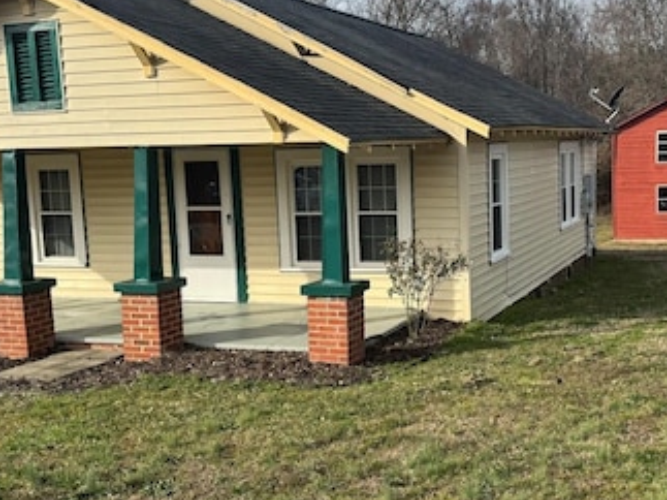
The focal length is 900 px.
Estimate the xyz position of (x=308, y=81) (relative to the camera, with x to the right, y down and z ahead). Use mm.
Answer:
(-242, -1731, 9334)

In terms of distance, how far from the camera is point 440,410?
22.6 ft

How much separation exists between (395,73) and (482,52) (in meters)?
31.6

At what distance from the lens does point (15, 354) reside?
9.34 metres

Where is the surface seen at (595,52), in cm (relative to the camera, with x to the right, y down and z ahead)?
(1077, -812, 3606)

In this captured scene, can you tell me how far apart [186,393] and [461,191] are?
12.8 feet

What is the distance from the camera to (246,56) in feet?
30.5

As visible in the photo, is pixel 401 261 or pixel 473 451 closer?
pixel 473 451

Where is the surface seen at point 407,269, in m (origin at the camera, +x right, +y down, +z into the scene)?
(0.78, 0.20, 9.27)

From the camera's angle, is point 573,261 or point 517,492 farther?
point 573,261

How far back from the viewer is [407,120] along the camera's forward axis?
9.52 m

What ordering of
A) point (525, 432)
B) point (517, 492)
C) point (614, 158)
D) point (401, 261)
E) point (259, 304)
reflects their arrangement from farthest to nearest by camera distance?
point (614, 158), point (259, 304), point (401, 261), point (525, 432), point (517, 492)

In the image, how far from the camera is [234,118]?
846 cm

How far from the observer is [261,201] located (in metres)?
11.0

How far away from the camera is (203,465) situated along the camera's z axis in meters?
5.93

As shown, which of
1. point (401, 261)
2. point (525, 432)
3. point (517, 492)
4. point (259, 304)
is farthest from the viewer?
point (259, 304)

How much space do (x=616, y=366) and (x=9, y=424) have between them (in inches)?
202

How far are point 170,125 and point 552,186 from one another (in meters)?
7.51

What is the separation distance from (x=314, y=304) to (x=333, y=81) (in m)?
2.79

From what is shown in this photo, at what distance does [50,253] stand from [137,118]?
4.15 m

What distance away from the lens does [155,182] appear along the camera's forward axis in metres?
8.84

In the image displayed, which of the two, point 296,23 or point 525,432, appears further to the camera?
point 296,23

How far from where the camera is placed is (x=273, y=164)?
35.5 ft
